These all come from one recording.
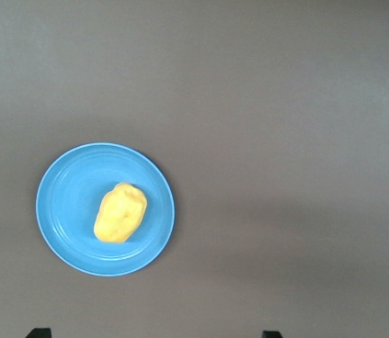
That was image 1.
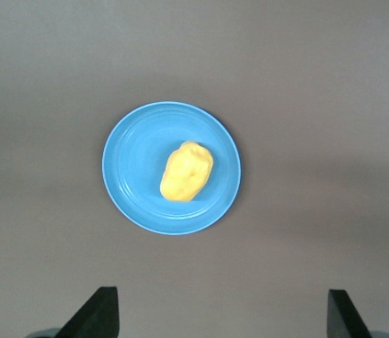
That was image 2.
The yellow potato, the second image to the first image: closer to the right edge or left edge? Left edge.
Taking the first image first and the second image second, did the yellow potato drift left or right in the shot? Right.
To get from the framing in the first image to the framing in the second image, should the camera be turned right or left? Left.
